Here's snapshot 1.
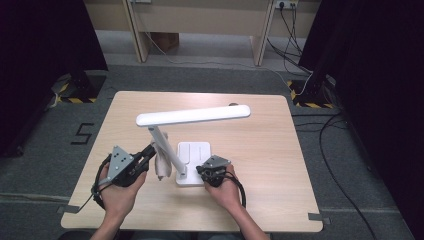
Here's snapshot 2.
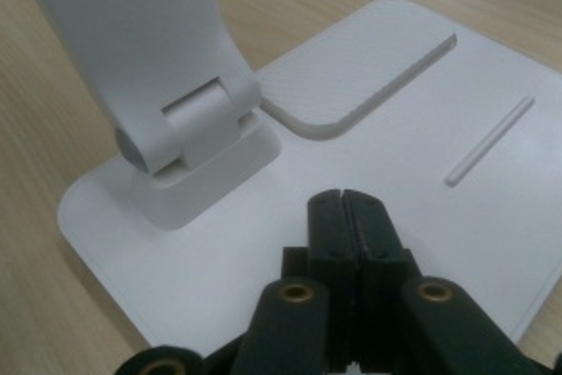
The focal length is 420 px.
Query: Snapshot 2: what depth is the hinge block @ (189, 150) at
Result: That's 107 mm.
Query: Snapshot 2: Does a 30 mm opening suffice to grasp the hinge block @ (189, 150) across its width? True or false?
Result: True
